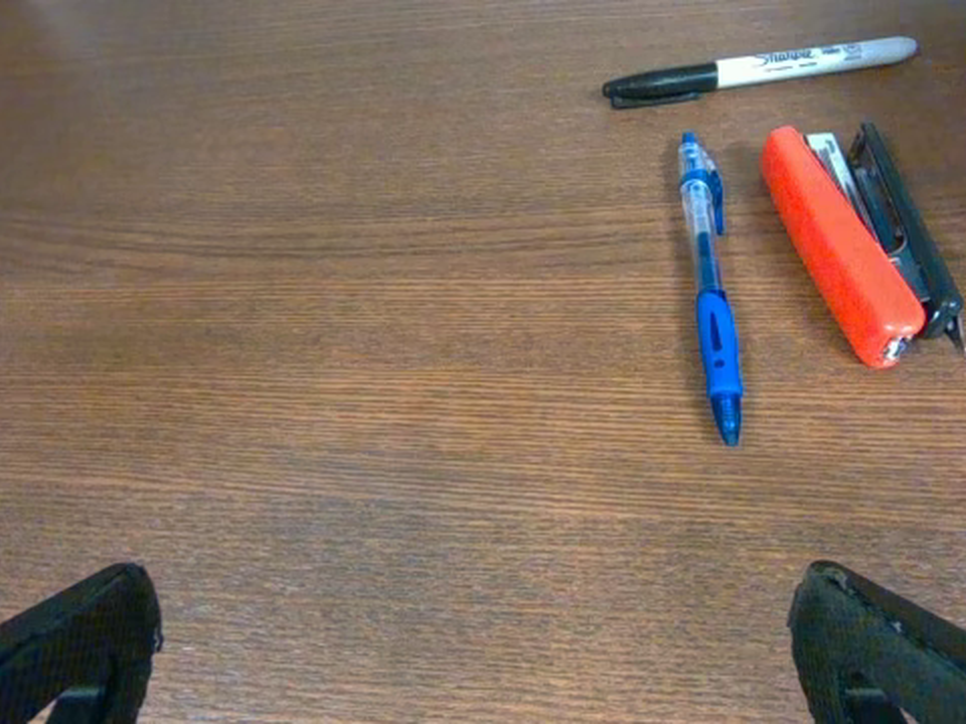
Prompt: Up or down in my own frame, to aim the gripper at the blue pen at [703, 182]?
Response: up

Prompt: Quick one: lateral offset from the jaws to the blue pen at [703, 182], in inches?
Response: 3.5 in to the right

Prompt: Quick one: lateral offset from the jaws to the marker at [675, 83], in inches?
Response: 3.4 in to the right

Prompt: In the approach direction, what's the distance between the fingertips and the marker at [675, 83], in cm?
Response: ~25.1 cm

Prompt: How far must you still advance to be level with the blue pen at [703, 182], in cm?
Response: ~19.5 cm

